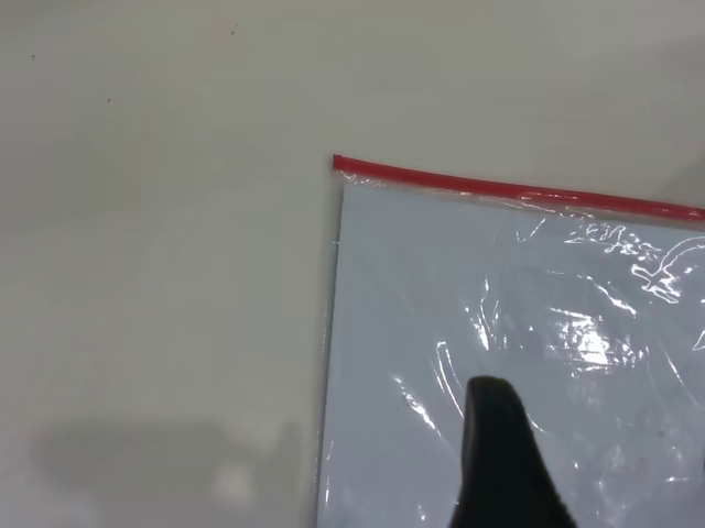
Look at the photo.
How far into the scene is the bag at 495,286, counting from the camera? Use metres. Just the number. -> 0.453
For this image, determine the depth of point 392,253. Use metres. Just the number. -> 0.441
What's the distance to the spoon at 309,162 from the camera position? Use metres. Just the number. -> no spoon in this image
